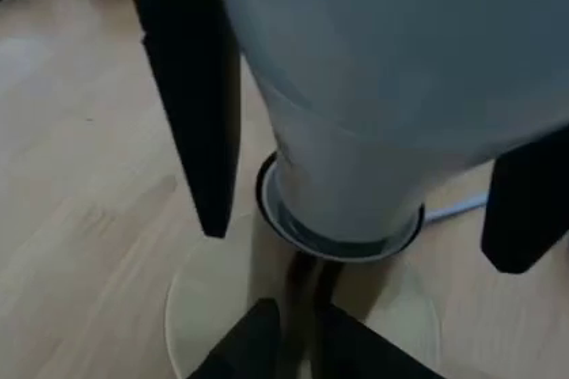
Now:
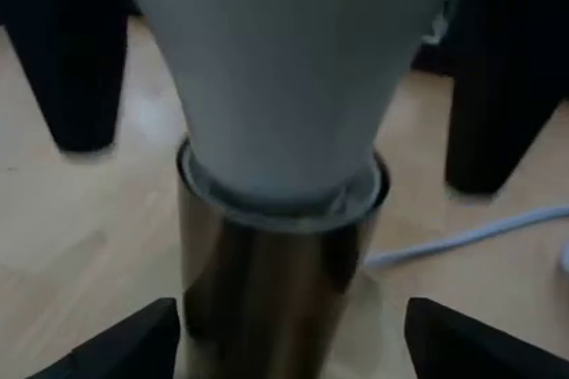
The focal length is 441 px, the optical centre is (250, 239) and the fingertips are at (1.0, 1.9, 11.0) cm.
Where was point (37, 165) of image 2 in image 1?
[108, 118]
